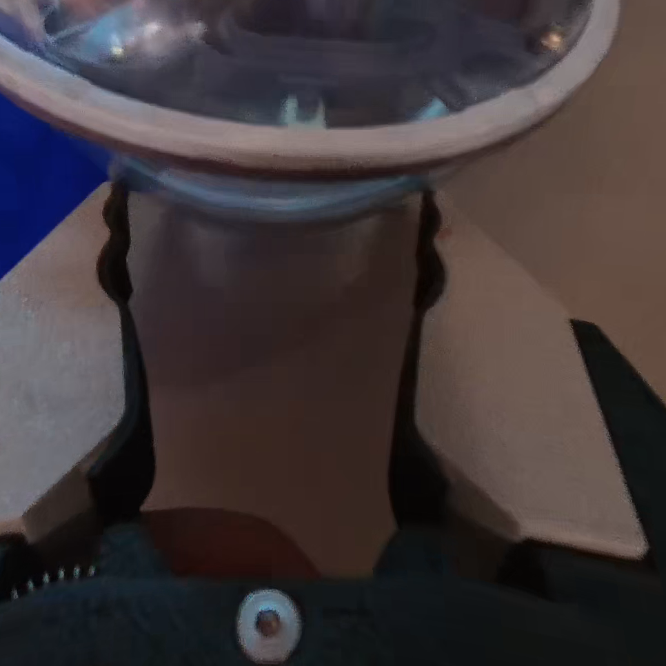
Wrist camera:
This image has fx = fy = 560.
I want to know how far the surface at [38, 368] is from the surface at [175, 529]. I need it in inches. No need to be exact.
5in

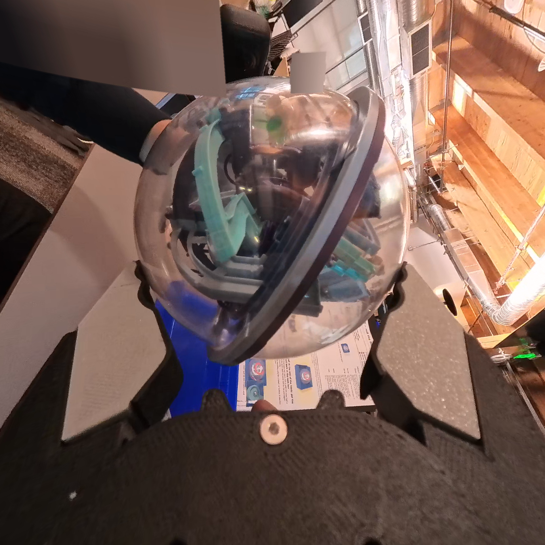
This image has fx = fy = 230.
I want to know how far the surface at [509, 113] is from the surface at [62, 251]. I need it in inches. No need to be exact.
184in

